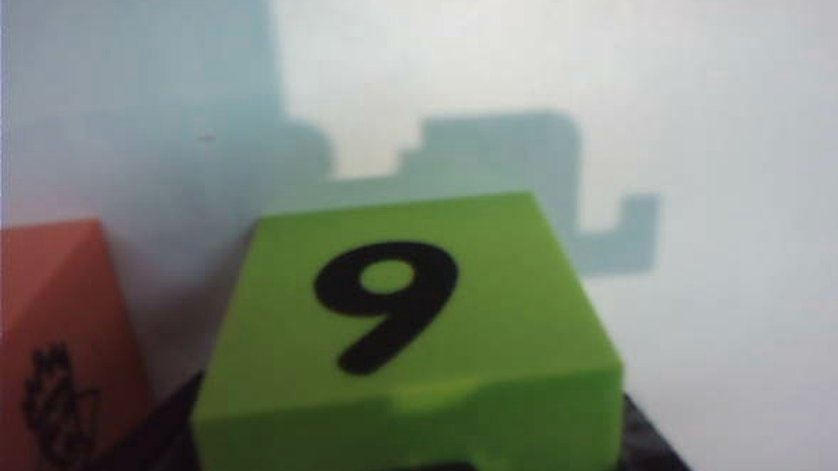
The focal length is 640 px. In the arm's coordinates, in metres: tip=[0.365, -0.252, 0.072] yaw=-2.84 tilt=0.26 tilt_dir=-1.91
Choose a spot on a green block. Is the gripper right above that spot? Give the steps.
Green block: at (413, 342)
Going straight down, the gripper lands at: (394, 283)
Gap right in the image ≈ 0.001 m
Gap up in the image ≈ 0.016 m, after correcting for the viewing angle (in raw pixels, the point is below the landing spot)
Image right, in the arm's axes = (cos(yaw), sin(yaw)) = (cos(-2.84), sin(-2.84)) = (-0.955, -0.297)
Image up, in the arm's axes = (-sin(yaw), cos(yaw)) = (0.297, -0.955)
Move = gap right * image right + gap up * image up = 0.001 * (-0.955, -0.297) + 0.016 * (0.297, -0.955) = (0.004, -0.016) m
New position = tip + move = (0.365, -0.252) + (0.004, -0.016) = (0.369, -0.268) m
Distance to move = sqrt(0.004^2 + (-0.016)^2) = 0.016 m
Lined up (within 0.02 m)? 0.016 < 0.02, so yes
